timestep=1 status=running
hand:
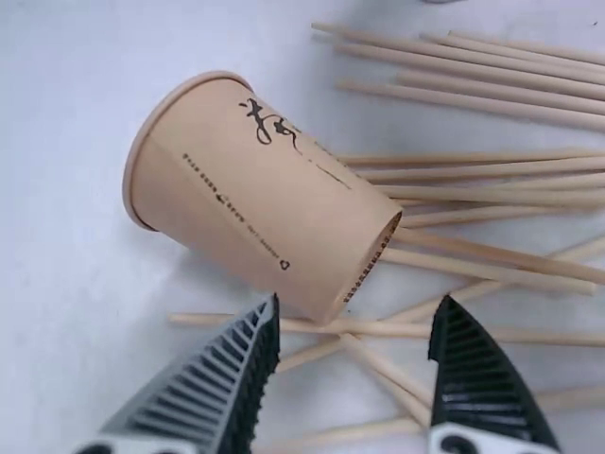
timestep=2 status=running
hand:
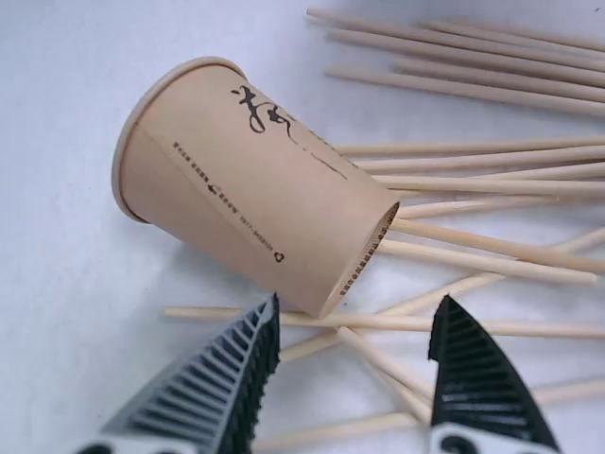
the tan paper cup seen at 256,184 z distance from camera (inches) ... 4.8
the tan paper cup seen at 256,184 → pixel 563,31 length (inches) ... 6.1
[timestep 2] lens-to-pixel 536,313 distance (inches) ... 6.0
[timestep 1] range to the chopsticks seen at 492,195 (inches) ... 6.7
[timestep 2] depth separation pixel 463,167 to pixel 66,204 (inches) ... 1.6
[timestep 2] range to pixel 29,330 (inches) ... 7.6
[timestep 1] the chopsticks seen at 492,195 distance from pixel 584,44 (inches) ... 3.2
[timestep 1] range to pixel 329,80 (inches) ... 8.3
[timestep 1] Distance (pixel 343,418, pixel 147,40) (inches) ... 8.8
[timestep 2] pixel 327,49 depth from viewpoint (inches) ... 8.2
